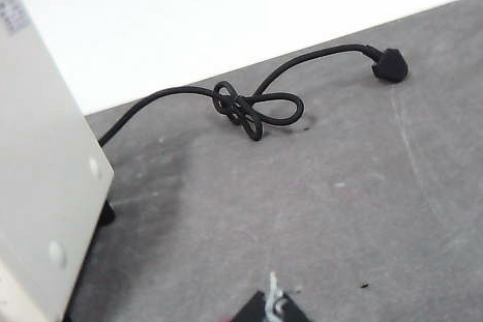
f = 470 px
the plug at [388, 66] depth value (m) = 0.51
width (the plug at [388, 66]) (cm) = 4
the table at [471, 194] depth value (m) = 0.33
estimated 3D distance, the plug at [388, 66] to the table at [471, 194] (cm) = 23
